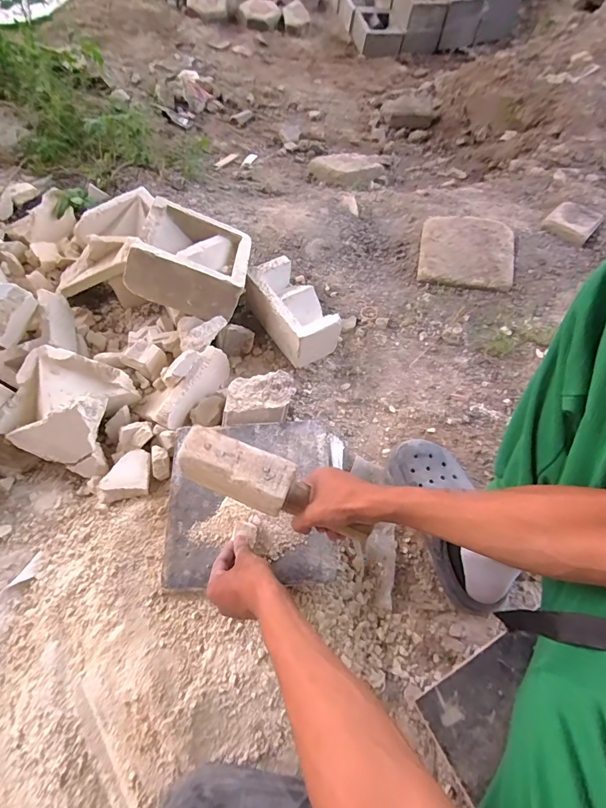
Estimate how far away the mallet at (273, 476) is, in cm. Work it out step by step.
Edges: (179, 447), (371, 529)
Physical size ~ 25.4 cm
Size in the image = sqrt((371 - 179)**2 + (529 - 447)**2) = 209 px
Focal length ~ 410 px
Distance from the camera = focal length * physical size / size in the image = 410 * 25.4 / 209 = 49.8 cm
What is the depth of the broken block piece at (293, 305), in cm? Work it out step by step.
Edges: (254, 267), (327, 356)
Physical size ~ 23.4 cm
Size in the image = sqrt((327 - 254)**2 + (356 - 267)**2) = 115 px
Distance from the camera = focal length * physical size / size in the image = 410 * 23.4 / 115 = 83.4 cm
